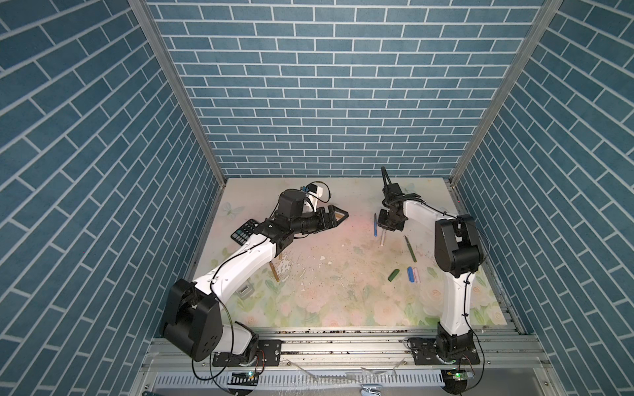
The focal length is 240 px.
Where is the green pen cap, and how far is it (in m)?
(396, 272), 0.923 m
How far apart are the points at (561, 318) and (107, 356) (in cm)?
123.1
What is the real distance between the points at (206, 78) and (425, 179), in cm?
106.4
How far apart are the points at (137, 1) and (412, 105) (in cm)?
93.8
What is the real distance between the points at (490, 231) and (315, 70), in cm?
93.7
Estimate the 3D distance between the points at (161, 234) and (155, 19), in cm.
67.4
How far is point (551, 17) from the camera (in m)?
0.728
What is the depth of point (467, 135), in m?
1.069
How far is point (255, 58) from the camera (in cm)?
83.2
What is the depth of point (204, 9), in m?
0.731
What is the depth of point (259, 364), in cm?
72.6
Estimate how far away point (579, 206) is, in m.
0.650
